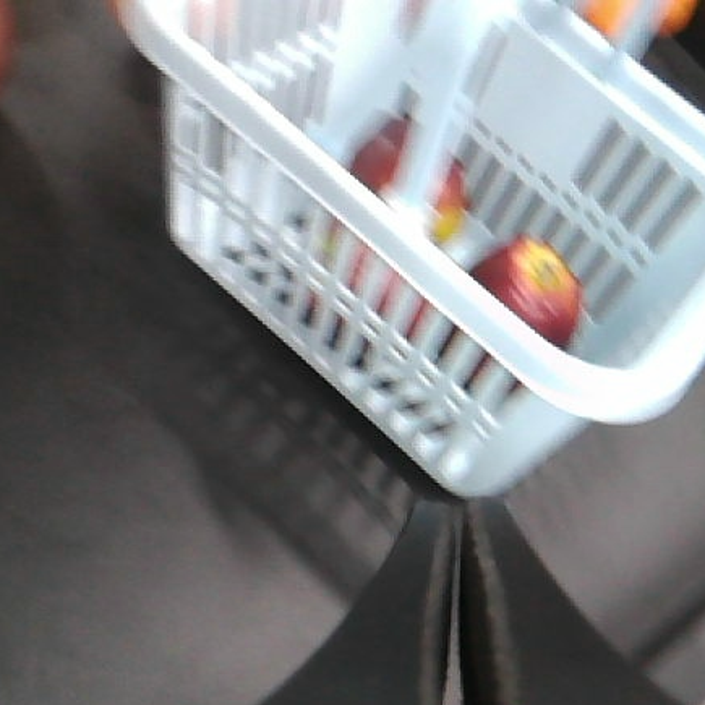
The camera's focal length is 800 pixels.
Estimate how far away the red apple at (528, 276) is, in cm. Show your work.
Actual size ≈ 5.5 cm
Edges: (498, 248), (577, 322)
Size in pixels = √((577 − 498)² + (322 − 248)²) = 108 px
Distance from the camera = focal length × actual size ÷ size in pixels = 800 × 5.5 ÷ 108 = 40.7 cm
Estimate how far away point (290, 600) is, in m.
0.343
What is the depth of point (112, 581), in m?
0.324
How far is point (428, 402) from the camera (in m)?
0.352
